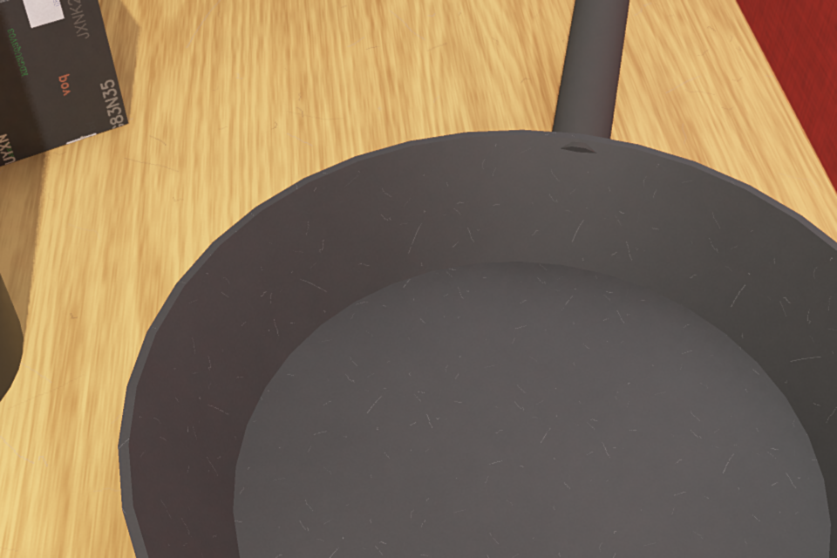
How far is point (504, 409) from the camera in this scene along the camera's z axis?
1.219 ft

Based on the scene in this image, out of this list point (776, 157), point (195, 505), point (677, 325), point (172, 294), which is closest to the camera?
point (195, 505)

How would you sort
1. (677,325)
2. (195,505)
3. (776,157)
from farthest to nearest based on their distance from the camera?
(776,157) → (677,325) → (195,505)

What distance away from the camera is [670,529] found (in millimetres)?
341

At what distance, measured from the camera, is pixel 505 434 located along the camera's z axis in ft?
1.196

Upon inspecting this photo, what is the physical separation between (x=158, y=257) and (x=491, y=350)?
0.439 ft

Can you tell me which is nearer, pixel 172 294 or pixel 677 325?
pixel 172 294

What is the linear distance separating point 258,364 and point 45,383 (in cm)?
7.5

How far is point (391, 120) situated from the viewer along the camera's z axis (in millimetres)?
481

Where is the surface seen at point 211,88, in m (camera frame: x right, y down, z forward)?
(-0.092, -0.085, 0.497)

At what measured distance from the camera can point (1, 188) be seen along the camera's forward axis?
0.453 meters

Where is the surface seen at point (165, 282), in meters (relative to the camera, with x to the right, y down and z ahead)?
(-0.094, 0.001, 0.417)

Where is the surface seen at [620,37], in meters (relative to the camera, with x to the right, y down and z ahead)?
(0.079, -0.094, 0.437)

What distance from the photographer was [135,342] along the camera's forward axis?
0.397 metres

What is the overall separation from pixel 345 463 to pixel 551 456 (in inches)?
2.60

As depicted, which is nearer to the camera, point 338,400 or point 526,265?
point 338,400

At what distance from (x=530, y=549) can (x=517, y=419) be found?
4.8 cm

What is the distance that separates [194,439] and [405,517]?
0.069 meters

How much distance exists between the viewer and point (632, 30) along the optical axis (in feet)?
1.725

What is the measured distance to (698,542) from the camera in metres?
0.338

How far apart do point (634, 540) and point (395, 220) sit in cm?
14.1

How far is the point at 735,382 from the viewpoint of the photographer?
0.379 m

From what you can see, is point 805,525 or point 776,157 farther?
point 776,157
